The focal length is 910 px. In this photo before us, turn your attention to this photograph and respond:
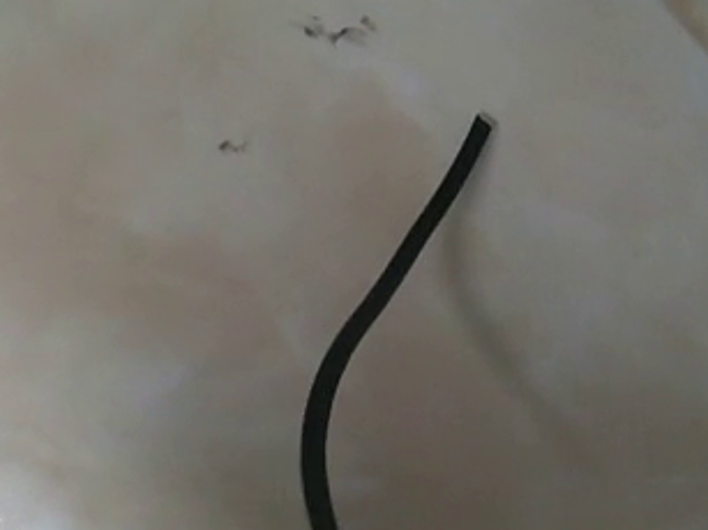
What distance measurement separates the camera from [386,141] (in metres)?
0.127

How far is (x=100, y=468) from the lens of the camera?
12.5cm

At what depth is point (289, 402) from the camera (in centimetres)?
12.4

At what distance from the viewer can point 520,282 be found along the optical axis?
4.86 inches

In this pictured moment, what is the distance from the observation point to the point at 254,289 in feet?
0.412

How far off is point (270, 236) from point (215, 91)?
2.2cm

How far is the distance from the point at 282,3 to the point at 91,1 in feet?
0.091

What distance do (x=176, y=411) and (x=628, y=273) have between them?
2.52 inches

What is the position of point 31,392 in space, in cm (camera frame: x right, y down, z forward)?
(-4.6, 1.8, 12.6)

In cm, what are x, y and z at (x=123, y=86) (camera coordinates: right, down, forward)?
(-3.3, -2.5, 13.0)

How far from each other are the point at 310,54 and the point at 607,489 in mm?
71

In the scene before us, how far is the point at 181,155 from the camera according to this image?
5.05 inches

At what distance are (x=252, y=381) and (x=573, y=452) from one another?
0.145 feet

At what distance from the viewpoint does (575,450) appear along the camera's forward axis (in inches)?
4.76

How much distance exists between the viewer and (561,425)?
0.398 ft

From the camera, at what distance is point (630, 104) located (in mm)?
125

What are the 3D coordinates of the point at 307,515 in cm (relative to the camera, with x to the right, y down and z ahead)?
(-0.6, 3.4, 12.2)

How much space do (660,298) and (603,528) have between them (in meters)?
0.031
